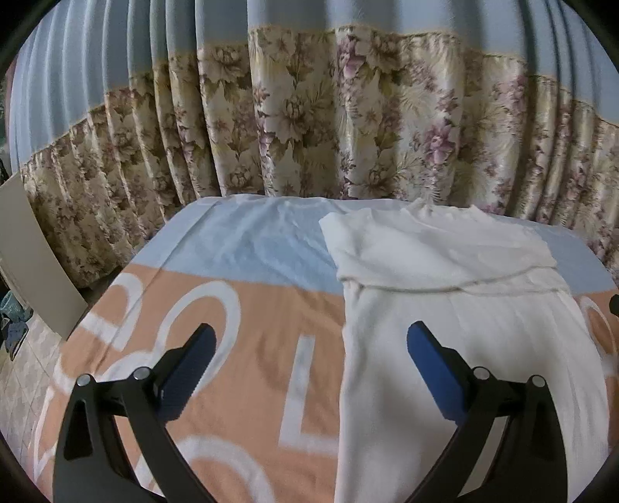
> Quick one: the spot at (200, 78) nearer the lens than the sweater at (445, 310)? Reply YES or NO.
NO
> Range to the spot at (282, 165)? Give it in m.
0.575m
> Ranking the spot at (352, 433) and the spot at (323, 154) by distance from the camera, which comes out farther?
the spot at (323, 154)
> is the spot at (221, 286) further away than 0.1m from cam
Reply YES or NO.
YES
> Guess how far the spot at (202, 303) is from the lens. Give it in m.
0.258m
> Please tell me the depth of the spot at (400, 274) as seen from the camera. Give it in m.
0.274m
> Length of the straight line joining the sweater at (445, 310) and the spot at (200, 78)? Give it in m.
0.717m
